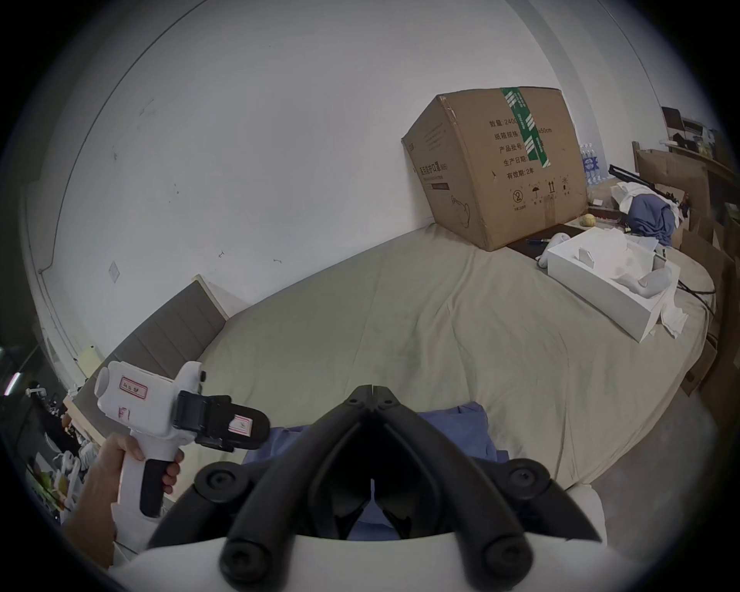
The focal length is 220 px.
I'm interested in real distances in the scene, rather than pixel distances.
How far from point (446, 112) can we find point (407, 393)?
679 millimetres

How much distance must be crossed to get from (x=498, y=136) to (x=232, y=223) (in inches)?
53.26

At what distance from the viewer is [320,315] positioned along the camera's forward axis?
2.359 feet

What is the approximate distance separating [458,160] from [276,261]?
1.083 m

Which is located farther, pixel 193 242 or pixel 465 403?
pixel 193 242

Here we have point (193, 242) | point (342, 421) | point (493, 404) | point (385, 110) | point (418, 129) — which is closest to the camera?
point (342, 421)

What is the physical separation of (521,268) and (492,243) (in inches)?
6.56

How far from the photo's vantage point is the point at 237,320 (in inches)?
45.48

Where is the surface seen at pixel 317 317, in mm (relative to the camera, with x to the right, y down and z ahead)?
(-172, 68, 713)

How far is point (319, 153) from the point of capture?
3.184 feet

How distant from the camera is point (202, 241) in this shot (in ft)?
3.696

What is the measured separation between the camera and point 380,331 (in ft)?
1.658

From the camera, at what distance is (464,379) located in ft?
0.995

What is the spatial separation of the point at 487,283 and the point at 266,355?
0.671 metres

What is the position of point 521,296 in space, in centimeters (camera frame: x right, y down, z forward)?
(31.8, 0.0, 39.0)

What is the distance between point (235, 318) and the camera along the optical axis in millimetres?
1217

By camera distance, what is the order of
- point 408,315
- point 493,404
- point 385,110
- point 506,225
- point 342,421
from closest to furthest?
point 342,421
point 493,404
point 408,315
point 506,225
point 385,110

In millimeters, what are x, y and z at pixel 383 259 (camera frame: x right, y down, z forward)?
(60, -155, 923)

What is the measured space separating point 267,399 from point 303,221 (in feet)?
3.142

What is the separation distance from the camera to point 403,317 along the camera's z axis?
0.514m

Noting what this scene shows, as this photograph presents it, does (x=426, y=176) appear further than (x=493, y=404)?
Yes

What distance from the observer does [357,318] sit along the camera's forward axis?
1.969 ft

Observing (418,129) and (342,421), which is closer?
(342,421)
